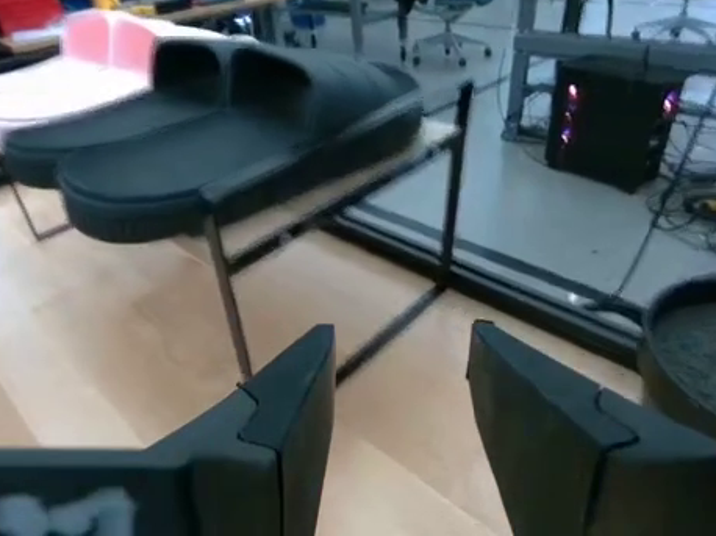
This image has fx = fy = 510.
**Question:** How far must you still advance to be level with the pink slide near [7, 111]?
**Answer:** 24.9 cm

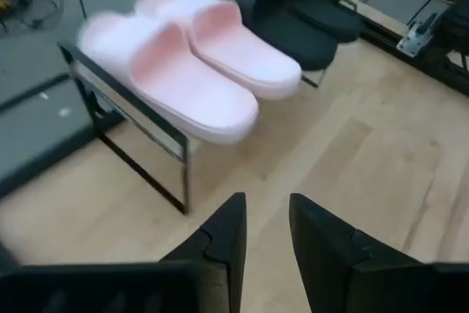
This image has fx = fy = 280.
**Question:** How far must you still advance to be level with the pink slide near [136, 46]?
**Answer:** 22.7 cm

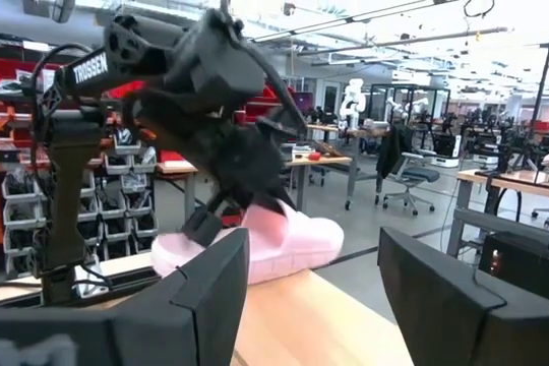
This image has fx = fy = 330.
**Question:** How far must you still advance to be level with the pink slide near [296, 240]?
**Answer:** 22.1 cm

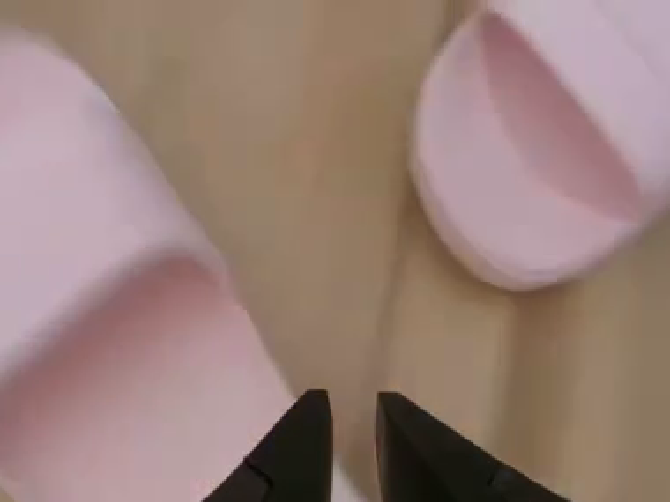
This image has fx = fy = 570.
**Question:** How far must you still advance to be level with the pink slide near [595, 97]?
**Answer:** 10.2 cm

